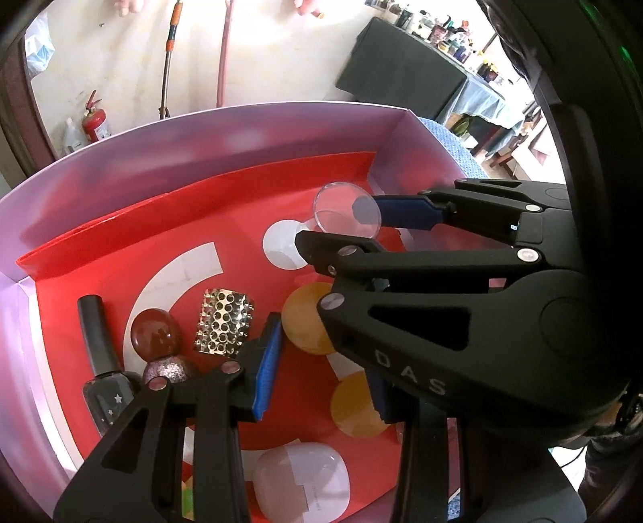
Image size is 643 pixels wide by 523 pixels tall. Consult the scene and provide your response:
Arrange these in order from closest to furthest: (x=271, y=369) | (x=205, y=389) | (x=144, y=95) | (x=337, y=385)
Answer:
(x=205, y=389)
(x=271, y=369)
(x=337, y=385)
(x=144, y=95)

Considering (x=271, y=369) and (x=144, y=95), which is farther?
(x=144, y=95)

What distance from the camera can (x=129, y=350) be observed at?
90mm

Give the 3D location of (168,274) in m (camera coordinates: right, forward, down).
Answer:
(-0.079, 0.112, 0.009)

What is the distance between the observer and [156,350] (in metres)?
0.09

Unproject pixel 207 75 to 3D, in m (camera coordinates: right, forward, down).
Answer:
(-0.517, 0.821, -0.841)

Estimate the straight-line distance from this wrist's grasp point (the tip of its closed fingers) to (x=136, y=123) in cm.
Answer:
125.3

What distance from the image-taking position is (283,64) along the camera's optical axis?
0.86 m

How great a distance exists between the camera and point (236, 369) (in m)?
0.08

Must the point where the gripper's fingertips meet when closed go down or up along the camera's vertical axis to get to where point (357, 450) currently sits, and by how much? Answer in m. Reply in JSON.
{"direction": "down", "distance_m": 0.069}

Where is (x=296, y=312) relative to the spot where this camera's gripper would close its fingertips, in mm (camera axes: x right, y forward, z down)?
(-10, -22, -10)

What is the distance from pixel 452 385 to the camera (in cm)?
4.3

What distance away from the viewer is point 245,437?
93 millimetres

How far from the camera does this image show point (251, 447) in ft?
0.30

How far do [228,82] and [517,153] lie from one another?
2739 mm

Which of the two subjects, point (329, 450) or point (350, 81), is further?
point (350, 81)

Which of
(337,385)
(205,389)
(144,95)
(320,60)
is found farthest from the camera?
(320,60)

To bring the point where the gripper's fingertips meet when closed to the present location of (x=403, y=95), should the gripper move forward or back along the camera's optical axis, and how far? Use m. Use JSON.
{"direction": "forward", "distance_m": 0.857}

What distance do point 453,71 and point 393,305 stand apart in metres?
1.24

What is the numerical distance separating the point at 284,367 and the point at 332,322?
2.25 inches

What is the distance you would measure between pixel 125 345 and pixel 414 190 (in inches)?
7.89

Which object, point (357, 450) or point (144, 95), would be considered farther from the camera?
point (144, 95)

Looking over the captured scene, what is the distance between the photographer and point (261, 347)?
3.57 inches

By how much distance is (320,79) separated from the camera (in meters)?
1.00

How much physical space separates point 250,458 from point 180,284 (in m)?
0.10

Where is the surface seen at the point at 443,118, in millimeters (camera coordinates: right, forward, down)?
(598, 949, -675)

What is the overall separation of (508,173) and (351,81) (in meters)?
2.31
